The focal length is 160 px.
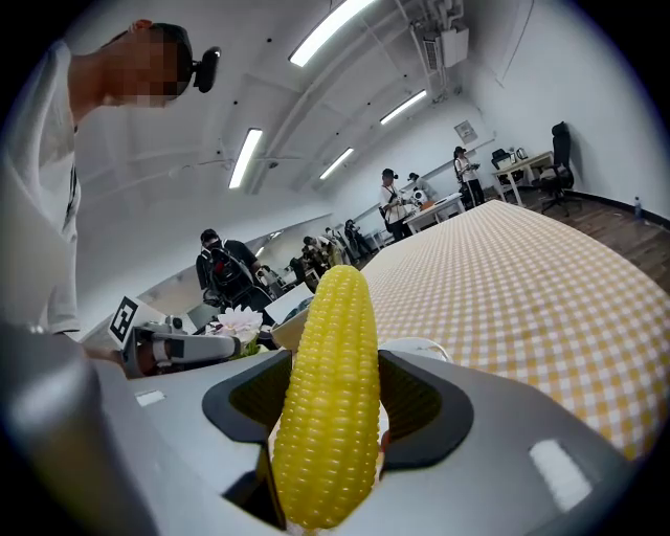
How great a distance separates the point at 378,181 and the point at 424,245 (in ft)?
15.431

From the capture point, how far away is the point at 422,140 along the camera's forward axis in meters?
3.187

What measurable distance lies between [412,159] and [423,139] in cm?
62.2

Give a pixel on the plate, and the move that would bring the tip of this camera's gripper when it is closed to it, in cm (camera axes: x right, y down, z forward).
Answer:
(419, 347), offset (12.9, 6.0, 9.4)

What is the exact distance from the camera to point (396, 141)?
140.36 inches

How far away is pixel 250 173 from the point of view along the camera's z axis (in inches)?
122.41

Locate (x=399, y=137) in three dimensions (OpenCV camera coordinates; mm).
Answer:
(1782, -3697, 3463)

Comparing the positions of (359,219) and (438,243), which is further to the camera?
(359,219)

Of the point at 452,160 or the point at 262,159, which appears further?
the point at 452,160

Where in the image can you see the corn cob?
(327, 403)

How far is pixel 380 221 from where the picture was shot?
16.578ft

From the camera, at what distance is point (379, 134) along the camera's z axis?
137.33 inches

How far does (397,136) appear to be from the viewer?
3.477 m

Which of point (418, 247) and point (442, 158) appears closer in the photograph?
point (418, 247)

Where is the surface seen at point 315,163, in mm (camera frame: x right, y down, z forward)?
(-573, -3056, 4023)

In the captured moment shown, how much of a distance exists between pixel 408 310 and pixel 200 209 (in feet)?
13.772

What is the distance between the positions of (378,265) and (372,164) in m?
4.813

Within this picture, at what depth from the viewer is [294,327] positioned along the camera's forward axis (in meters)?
0.384

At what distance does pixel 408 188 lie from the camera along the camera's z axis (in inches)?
158.65
